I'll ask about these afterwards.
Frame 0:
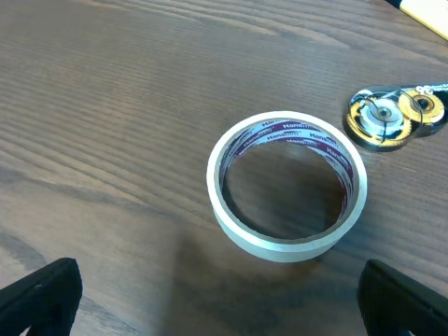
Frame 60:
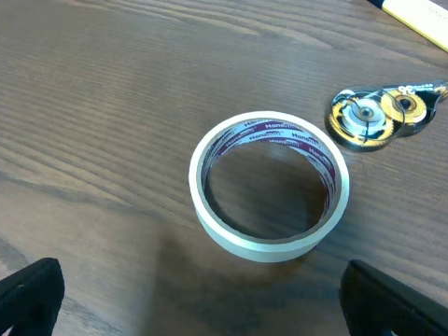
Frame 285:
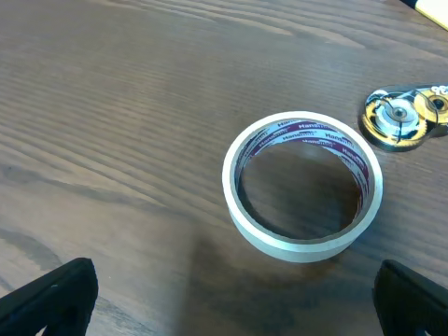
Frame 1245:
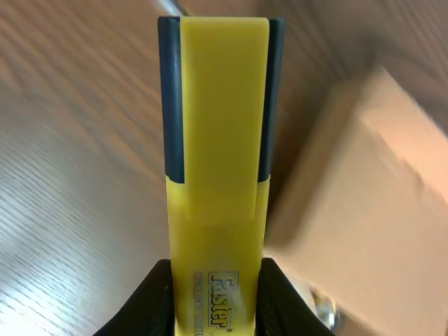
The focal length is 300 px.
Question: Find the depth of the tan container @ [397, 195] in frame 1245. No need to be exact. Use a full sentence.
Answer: The camera sees the tan container @ [397, 195] in frame 1245 at a depth of 246 millimeters.

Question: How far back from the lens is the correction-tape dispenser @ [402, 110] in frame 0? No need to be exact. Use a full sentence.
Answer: The distance from the camera to the correction-tape dispenser @ [402, 110] in frame 0 comes out to 204 millimeters.

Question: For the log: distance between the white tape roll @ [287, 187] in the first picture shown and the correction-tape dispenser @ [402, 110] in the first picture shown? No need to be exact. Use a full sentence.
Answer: Taking depth into account, the white tape roll @ [287, 187] in the first picture shown and the correction-tape dispenser @ [402, 110] in the first picture shown are 94 millimeters apart.

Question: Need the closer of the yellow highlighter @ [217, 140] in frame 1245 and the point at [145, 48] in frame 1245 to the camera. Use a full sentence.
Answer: Of the yellow highlighter @ [217, 140] in frame 1245 and the point at [145, 48] in frame 1245, the shallower in depth is the yellow highlighter @ [217, 140] in frame 1245.

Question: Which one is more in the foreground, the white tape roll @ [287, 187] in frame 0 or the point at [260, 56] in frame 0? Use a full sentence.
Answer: Between the white tape roll @ [287, 187] in frame 0 and the point at [260, 56] in frame 0, the lens is nearest to the white tape roll @ [287, 187] in frame 0.

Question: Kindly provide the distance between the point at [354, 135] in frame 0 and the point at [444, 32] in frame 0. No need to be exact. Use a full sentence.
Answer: As the crow flies, the point at [354, 135] in frame 0 to the point at [444, 32] in frame 0 is 129 millimeters.

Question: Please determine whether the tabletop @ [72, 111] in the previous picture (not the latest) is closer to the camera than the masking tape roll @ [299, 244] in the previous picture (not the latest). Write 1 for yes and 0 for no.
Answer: 0

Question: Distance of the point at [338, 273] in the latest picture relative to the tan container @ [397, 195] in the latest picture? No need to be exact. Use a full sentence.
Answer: Measured in 3D, the distance from the tan container @ [397, 195] in the latest picture to the point at [338, 273] in the latest picture is 84 millimeters.

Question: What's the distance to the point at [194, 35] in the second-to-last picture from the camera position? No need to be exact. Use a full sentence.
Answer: The distance between the lens and the point at [194, 35] in the second-to-last picture is 278 millimeters.

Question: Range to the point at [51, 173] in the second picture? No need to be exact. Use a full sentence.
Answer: Along the camera's viewing axis, the point at [51, 173] in the second picture is 206 millimeters out.

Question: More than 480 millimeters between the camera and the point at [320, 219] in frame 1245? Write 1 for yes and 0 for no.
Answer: 0

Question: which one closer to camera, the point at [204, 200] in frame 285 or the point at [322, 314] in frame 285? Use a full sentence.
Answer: Checking the point at [204, 200] in frame 285 against the point at [322, 314] in frame 285, the one with less depth is the point at [322, 314] in frame 285.

